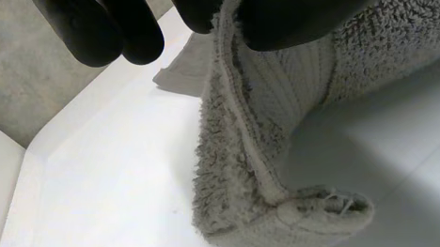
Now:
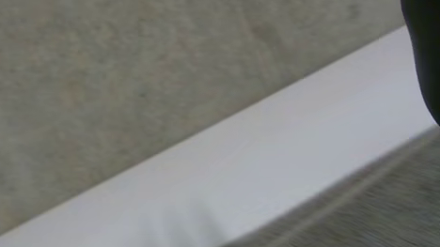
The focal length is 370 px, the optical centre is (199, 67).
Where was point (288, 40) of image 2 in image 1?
out of view
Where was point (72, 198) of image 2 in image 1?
[102, 72]
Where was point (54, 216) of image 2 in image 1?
[91, 89]
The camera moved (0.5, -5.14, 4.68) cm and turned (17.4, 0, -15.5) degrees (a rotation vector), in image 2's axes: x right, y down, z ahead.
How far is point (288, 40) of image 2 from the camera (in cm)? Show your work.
Match in image 1: out of view, so can't triangulate
Depth: about 66.6 cm
